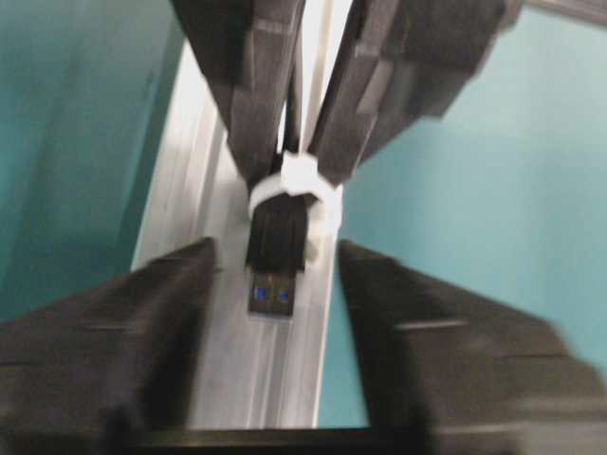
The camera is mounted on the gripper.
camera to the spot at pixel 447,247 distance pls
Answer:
22.0 centimetres
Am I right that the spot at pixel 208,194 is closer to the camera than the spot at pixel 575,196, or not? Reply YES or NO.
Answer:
YES
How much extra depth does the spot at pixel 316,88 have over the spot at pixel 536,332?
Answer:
13.1 centimetres
